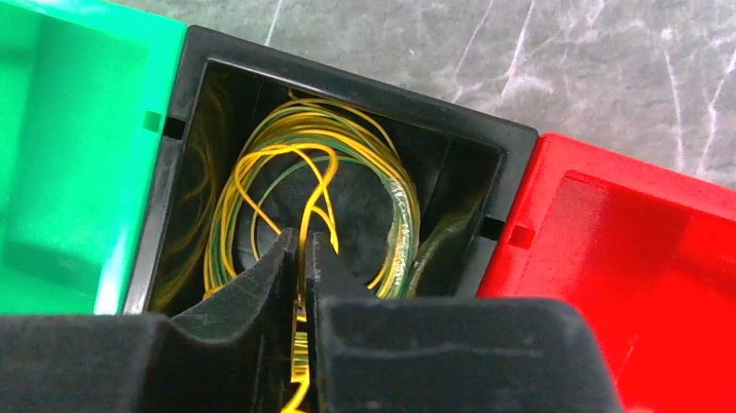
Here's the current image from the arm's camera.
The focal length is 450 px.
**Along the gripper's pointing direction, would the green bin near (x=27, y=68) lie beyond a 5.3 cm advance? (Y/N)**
Y.

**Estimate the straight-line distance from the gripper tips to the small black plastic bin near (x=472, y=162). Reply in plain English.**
7.3 cm in a straight line.

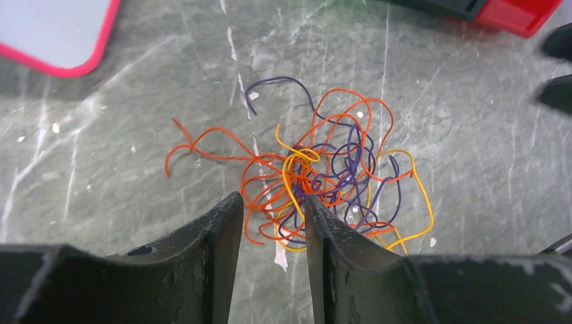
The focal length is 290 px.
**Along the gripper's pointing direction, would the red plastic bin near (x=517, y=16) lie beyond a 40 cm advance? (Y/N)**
N.

